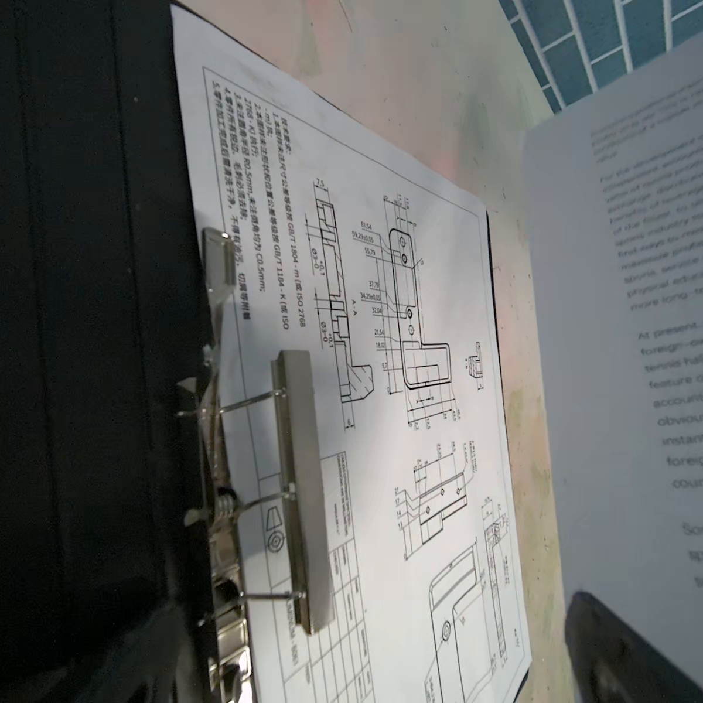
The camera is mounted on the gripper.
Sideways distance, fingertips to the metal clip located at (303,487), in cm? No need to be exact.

About 2cm left, I think.

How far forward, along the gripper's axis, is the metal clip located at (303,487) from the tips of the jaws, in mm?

Roughly 33mm ahead of the tips.

